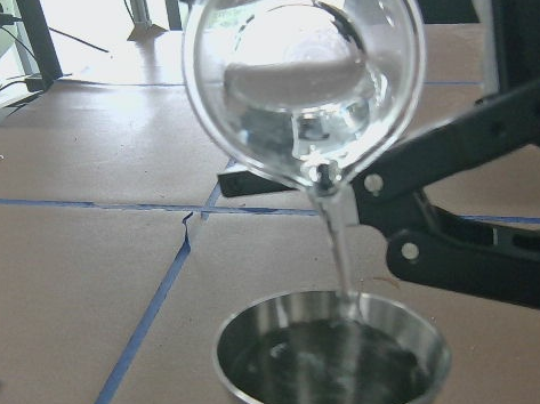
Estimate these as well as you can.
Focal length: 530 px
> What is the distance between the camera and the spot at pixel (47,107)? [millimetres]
878
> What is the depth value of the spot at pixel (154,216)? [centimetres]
55.7
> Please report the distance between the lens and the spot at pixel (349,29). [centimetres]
12.6
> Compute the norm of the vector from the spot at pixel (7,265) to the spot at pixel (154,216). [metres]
0.145
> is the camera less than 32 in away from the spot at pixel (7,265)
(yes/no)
Yes
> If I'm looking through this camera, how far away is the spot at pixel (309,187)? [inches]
5.2
